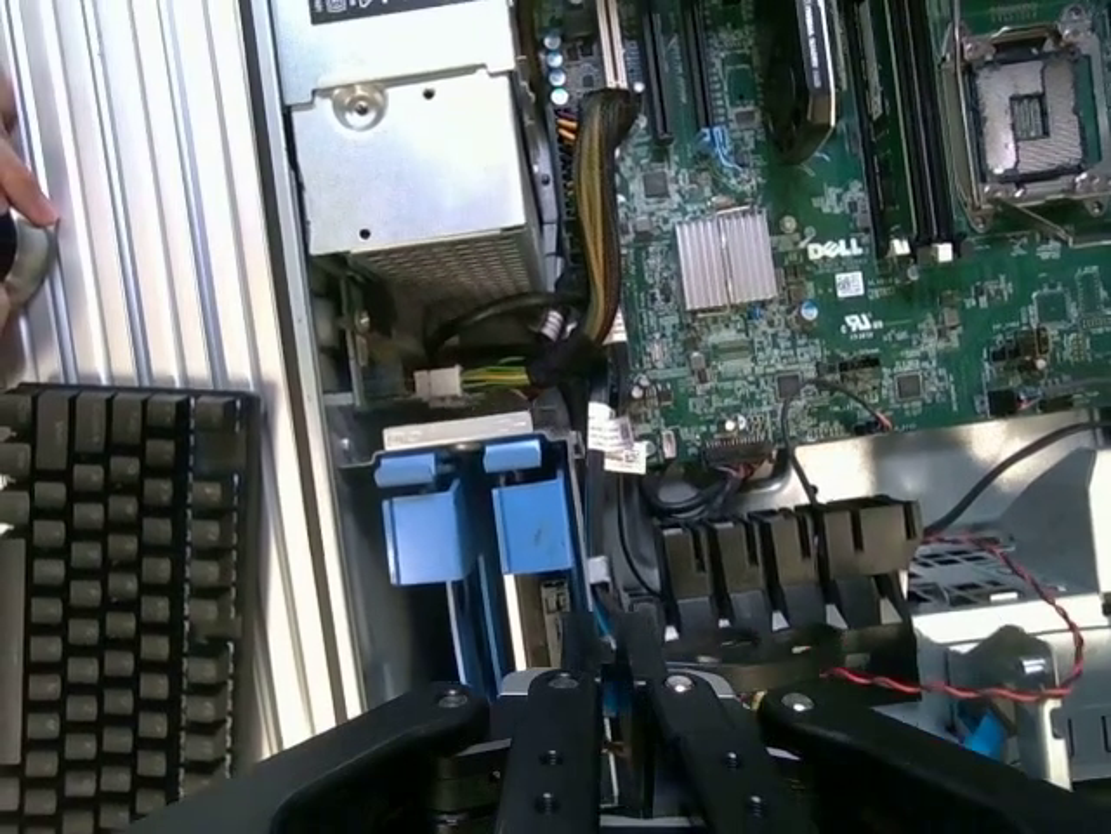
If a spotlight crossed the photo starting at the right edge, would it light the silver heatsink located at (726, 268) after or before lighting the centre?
Before
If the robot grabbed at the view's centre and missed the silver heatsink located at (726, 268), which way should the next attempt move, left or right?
Right
